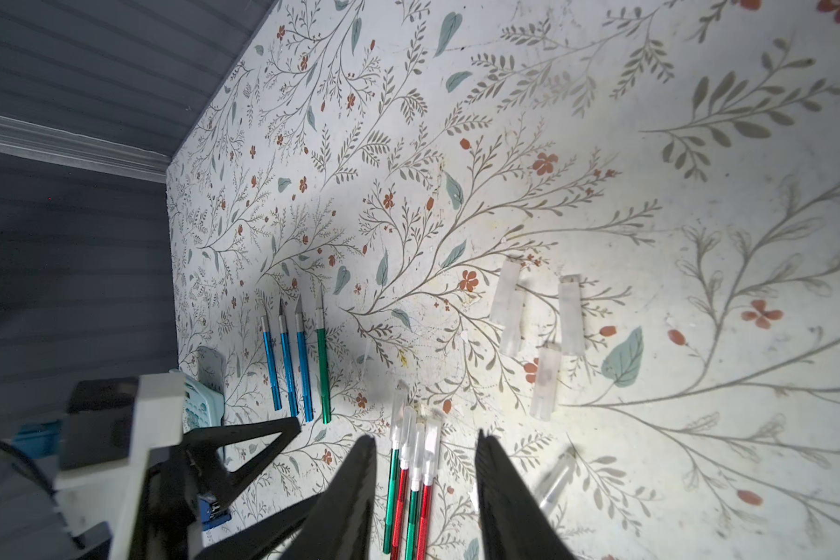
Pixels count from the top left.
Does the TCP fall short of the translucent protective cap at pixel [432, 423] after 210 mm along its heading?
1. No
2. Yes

1. No

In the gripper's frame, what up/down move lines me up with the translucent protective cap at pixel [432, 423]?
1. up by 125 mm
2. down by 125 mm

2. down by 125 mm

